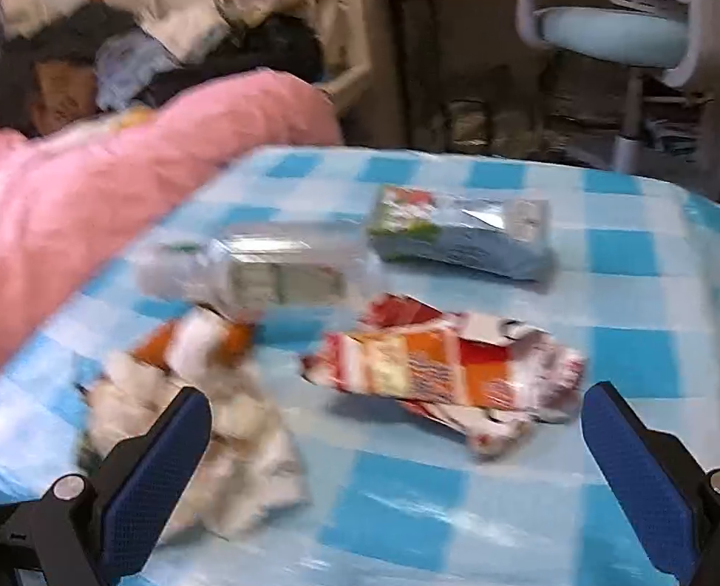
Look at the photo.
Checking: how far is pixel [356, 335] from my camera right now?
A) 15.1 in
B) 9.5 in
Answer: B) 9.5 in
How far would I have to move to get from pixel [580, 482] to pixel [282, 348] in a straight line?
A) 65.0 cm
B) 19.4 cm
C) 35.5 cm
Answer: B) 19.4 cm
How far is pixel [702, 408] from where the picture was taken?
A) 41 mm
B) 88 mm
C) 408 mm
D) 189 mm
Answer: D) 189 mm
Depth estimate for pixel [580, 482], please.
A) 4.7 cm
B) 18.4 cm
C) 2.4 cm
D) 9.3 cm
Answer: B) 18.4 cm
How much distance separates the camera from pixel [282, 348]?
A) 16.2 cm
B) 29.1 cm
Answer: B) 29.1 cm
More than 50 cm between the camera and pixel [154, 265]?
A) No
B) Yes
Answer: A) No
